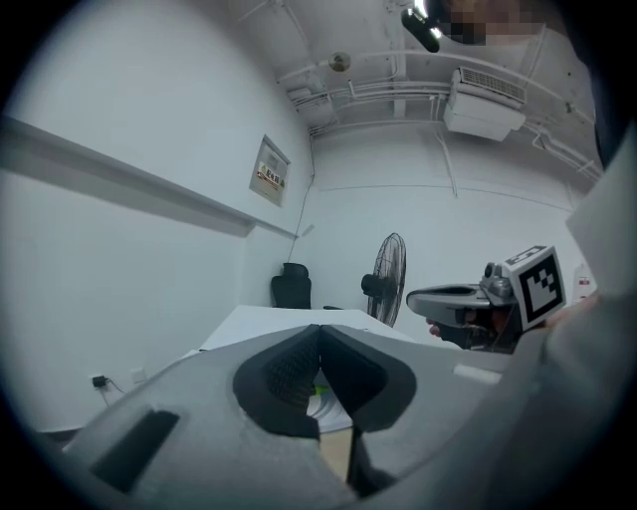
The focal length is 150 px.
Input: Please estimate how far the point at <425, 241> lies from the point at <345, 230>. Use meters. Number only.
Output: 0.91
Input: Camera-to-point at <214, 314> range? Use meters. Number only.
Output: 0.98
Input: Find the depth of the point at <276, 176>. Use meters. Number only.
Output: 1.39
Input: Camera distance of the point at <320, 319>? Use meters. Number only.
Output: 0.40
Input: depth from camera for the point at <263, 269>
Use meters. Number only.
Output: 1.37
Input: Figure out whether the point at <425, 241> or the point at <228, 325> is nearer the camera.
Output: point at <228, 325>
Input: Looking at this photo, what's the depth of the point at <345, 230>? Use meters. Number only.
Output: 1.75
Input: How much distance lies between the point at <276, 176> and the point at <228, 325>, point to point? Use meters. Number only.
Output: 1.46
